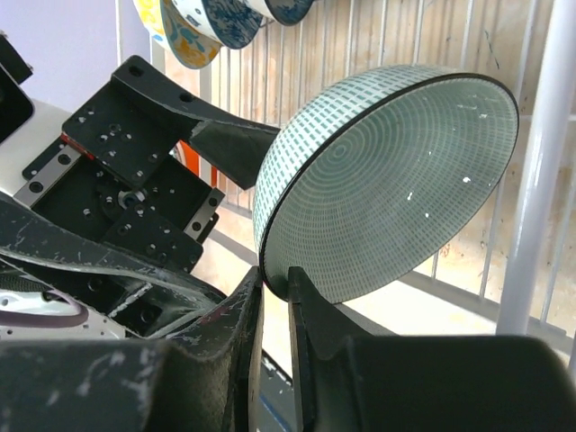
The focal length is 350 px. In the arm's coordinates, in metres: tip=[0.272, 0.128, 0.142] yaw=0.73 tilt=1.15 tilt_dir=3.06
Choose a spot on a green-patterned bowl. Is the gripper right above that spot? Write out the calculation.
Green-patterned bowl: at (384, 166)
Where the gripper would land: (368, 251)
Offset right in the picture ≈ 0.006 m
Offset up in the picture ≈ 0.043 m
Picture right, in the arm's axes = (cos(yaw), sin(yaw)) = (cos(0.73), sin(0.73)) = (0.745, 0.667)
Picture up, in the arm's axes = (-sin(yaw), cos(yaw)) = (-0.667, 0.745)
Move = offset right · picture right + offset up · picture up = 0.006 · (0.745, 0.667) + 0.043 · (-0.667, 0.745) = (-0.024, 0.036) m
Target = tip + move = (0.272, 0.128) + (-0.024, 0.036) = (0.248, 0.164) m
Distance to move = √((-0.024)² + 0.036²) = 0.043 m
Lined up (within 0.02 m)? 0.043 ≥ 0.02, so no
